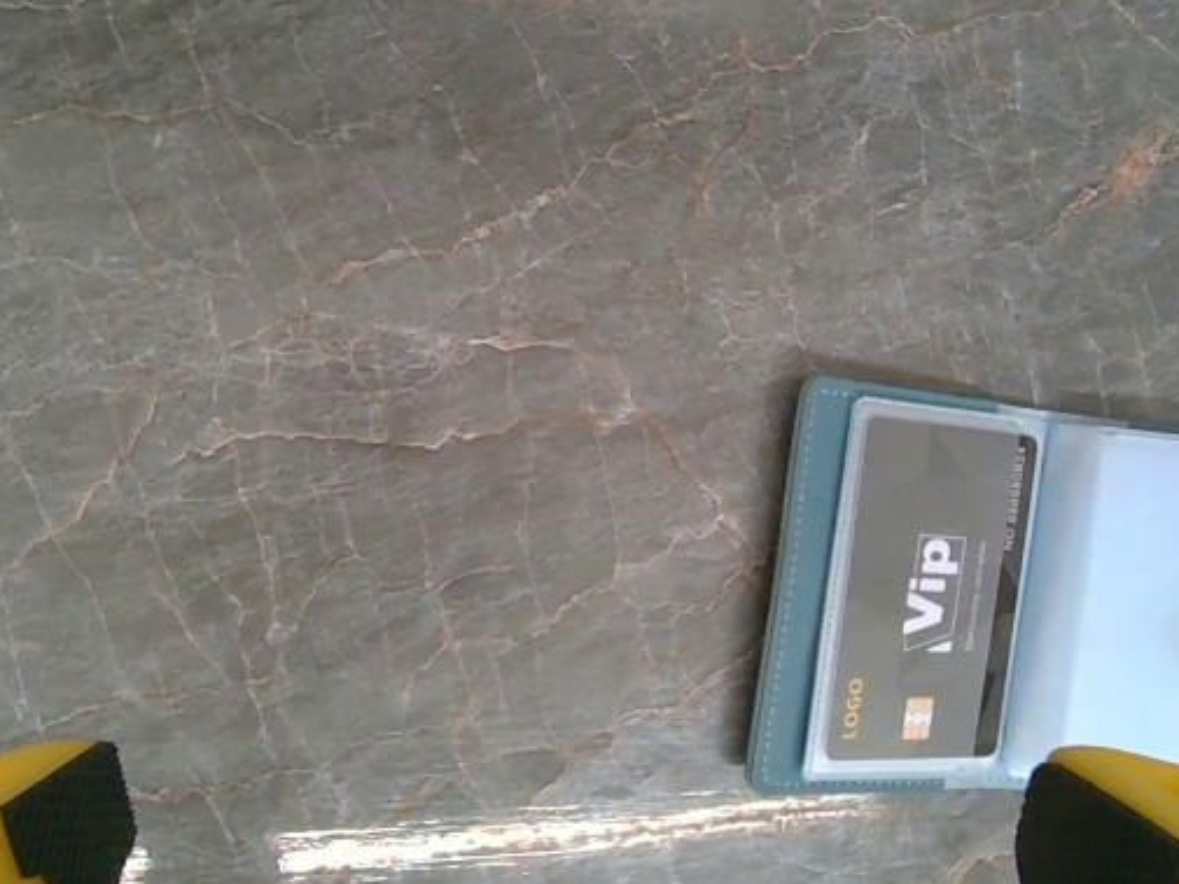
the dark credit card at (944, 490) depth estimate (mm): 231
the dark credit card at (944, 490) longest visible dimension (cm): 9
